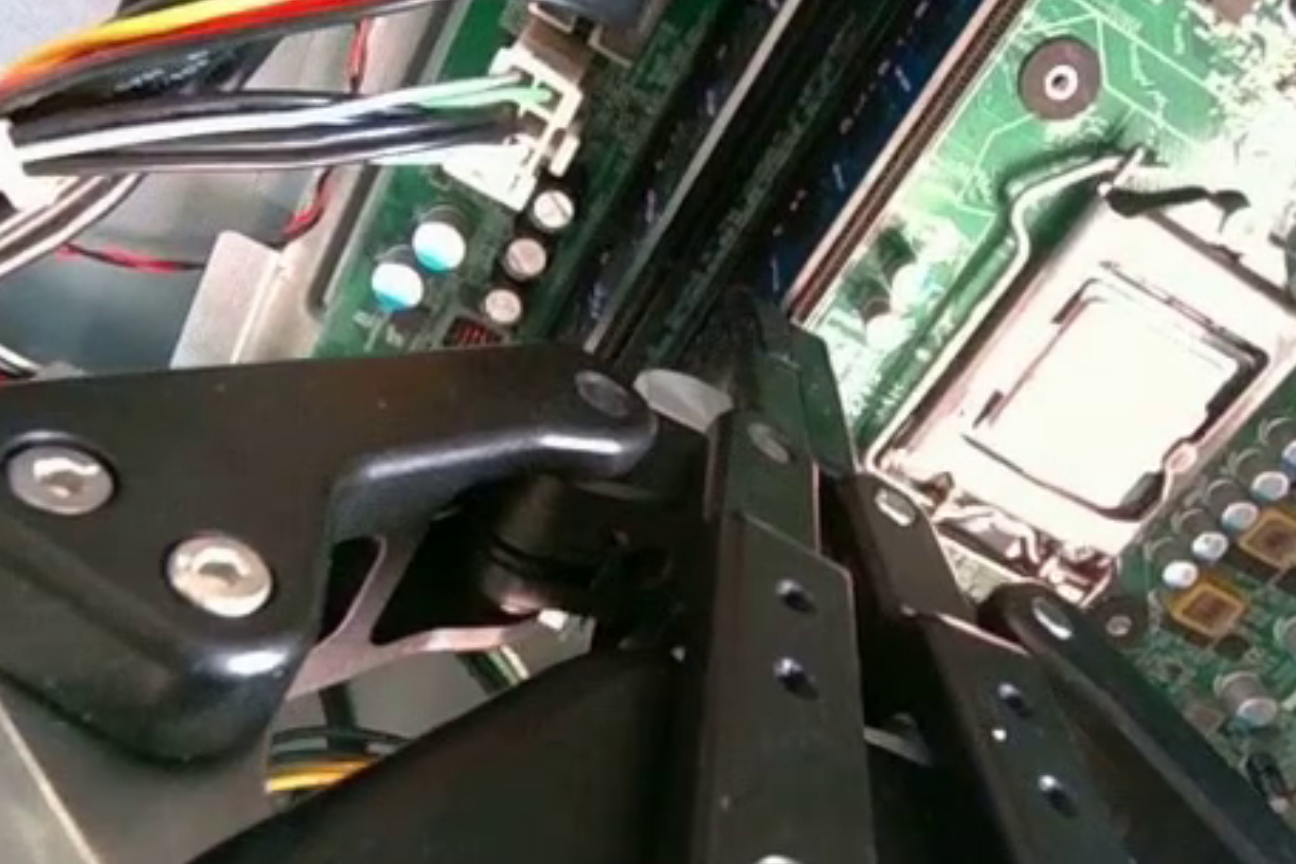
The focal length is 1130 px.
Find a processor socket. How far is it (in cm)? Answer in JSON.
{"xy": [1070, 419], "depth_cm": 18.7}
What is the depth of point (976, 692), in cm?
9.5
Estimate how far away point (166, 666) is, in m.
0.07
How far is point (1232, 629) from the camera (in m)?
0.21
